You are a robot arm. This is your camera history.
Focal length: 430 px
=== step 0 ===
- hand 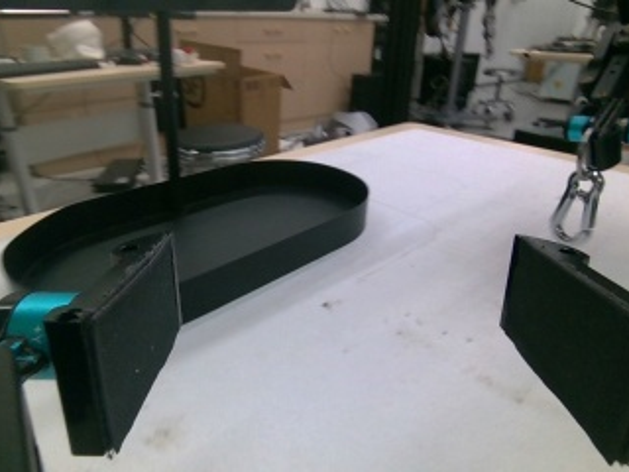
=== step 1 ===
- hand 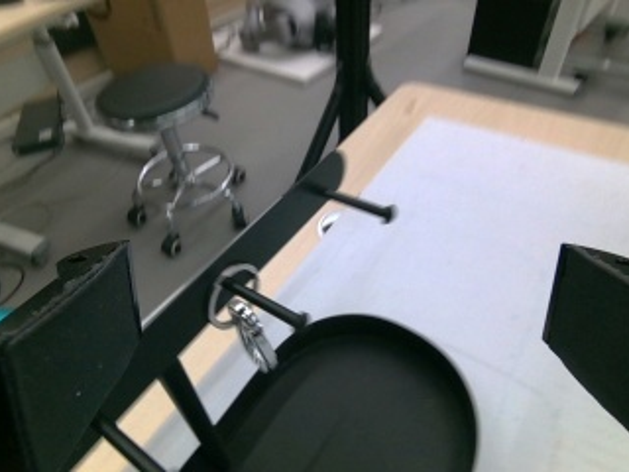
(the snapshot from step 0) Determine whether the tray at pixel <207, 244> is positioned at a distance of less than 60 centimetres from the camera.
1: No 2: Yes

2

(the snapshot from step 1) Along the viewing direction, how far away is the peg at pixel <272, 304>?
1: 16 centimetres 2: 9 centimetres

1

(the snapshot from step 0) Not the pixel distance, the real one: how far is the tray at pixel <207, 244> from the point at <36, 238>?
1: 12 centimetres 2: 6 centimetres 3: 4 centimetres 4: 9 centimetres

1

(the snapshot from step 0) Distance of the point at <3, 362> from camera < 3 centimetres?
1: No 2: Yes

1

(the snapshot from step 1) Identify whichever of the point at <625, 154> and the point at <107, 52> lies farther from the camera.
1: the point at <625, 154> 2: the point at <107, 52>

2

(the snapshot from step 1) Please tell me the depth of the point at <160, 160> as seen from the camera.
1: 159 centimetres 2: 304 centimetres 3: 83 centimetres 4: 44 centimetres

1

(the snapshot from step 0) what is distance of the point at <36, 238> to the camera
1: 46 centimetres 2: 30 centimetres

2

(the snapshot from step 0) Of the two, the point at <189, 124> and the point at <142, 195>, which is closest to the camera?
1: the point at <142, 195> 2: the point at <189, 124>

1

